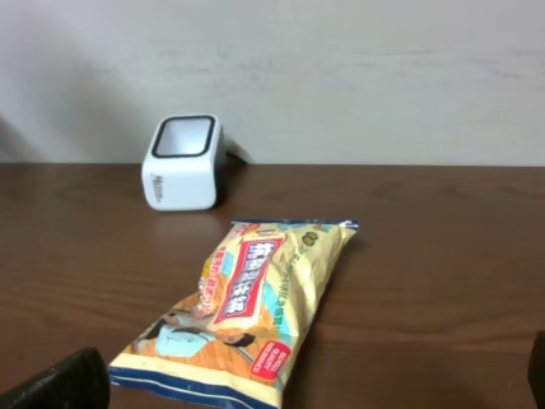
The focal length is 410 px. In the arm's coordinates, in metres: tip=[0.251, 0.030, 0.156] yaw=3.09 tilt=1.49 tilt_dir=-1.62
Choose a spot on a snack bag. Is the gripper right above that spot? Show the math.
Snack bag: at (213, 356)
Spot straight below the gripper: below the picture
Offset right in the picture ≈ -0.065 m
Offset up in the picture ≈ 0.118 m
Picture right, in the arm's axes = (cos(yaw), sin(yaw)) = (cos(3.09), sin(3.09)) = (-0.999, 0.052)
Picture up, in the arm's axes = (-sin(yaw), cos(yaw)) = (-0.052, -0.999)
Move = offset right × picture right + offset up × picture up = -0.065 × (-0.999, 0.052) + 0.118 × (-0.052, -0.999) = (0.059, -0.121) m
New position = tip + move = (0.251, 0.030) + (0.059, -0.121) = (0.310, -0.091) m
Distance to move = √(0.059² + (-0.121)²) = 0.135 m
Lined up (within 0.02 m)? 0.135 ≥ 0.02, so no
